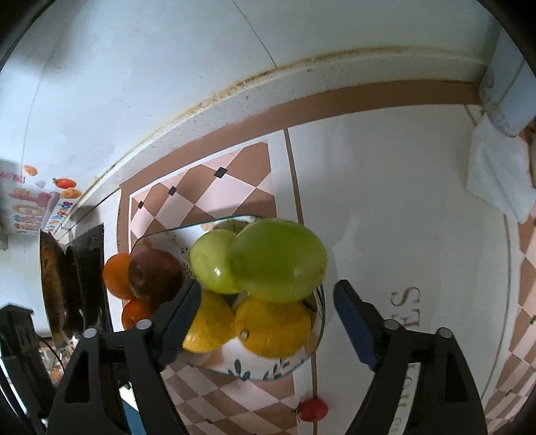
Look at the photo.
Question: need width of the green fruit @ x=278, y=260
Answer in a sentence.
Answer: Measured across, the green fruit @ x=278, y=260 comes to 6.0 centimetres.

